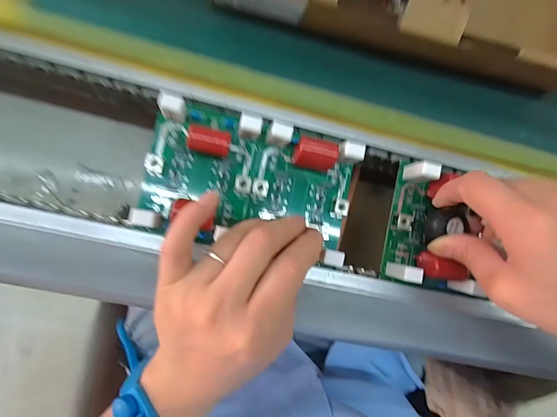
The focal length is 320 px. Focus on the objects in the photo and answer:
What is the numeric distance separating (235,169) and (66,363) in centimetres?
38.8

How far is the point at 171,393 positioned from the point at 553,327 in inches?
8.38

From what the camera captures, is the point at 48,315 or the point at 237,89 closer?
the point at 237,89

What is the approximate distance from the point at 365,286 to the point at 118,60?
9.03 inches

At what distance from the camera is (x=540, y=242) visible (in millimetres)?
165

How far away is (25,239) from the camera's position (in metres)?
0.184

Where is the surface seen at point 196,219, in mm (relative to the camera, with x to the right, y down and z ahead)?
(-44, 5, 165)

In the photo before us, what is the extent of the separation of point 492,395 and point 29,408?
73.4 cm

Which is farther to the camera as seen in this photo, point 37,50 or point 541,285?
point 37,50

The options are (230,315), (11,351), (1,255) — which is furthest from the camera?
(11,351)

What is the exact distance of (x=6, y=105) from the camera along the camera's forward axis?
29.3cm

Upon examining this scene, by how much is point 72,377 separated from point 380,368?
1.295 ft

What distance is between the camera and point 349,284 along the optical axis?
23.3 cm

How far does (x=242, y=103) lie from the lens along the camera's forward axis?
0.222 metres

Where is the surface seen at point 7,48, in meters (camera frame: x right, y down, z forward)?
(-0.175, -0.104, 0.195)

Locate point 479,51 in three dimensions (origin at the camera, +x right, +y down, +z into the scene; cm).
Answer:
(12.9, -10.2, 21.4)

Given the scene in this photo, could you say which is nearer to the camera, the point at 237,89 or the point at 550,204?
the point at 550,204

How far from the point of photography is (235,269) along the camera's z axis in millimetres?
163

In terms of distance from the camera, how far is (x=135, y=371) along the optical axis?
0.202 meters

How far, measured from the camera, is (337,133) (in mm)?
238

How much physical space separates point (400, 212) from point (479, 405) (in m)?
0.596

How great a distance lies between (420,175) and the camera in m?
0.232

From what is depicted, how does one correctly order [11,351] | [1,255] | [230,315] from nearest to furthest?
[230,315], [1,255], [11,351]
